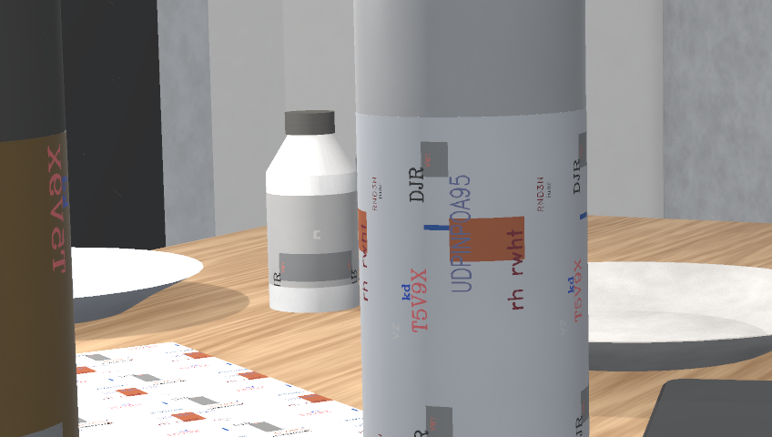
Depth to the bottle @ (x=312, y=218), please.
111.0 centimeters.

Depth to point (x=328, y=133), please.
112.1 centimeters.

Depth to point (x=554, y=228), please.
59.5 centimeters.

